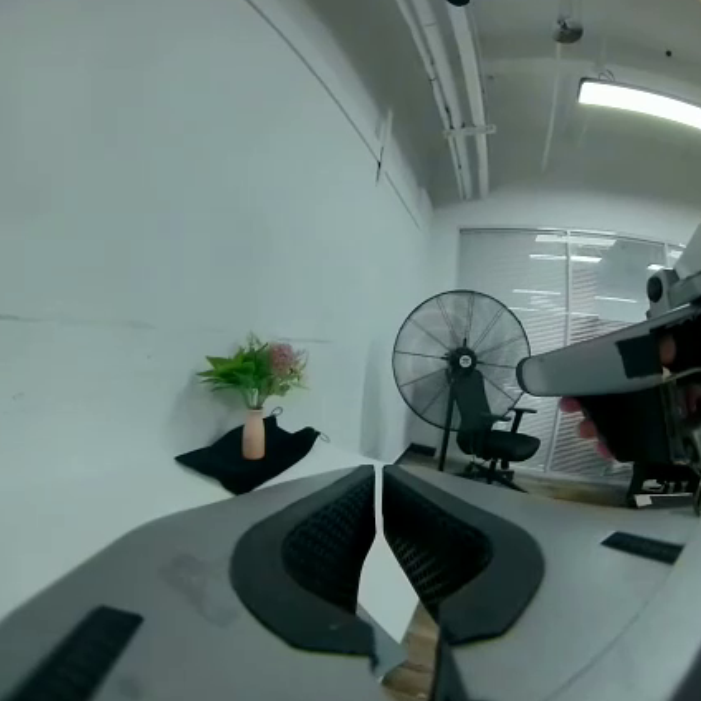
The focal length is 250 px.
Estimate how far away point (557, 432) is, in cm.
190.7
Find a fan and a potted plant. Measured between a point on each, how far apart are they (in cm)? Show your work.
Fan: pixel (458, 333), depth ~ 132.3 cm
Potted plant: pixel (263, 371), depth ~ 57.1 cm
Gap in the image plane ~ 74.0 cm
Depth gap = 132.3 - 57.1 = 75.2 cm
Total distance = sqrt(gap in the image plane**2 + depth gap**2) = sqrt(74.0**2 + 75.2**2) = 105.5 cm
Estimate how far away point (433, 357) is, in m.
1.340
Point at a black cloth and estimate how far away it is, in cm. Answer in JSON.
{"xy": [220, 462], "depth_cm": 48.1}
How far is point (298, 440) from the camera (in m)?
0.668
